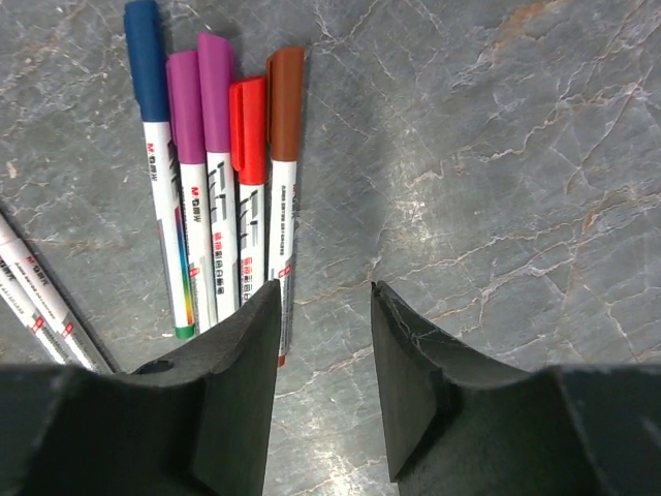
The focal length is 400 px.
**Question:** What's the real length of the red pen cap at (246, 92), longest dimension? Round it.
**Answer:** I'd say 4 centimeters.

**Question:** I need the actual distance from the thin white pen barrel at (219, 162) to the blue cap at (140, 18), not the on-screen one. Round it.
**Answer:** Roughly 6 centimeters.

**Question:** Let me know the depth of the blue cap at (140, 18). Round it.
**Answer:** Estimated at 14 centimeters.

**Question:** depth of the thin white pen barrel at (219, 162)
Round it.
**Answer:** Close to 16 centimeters.

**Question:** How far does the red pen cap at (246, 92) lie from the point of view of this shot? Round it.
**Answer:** The camera is 15 centimeters from the red pen cap at (246, 92).

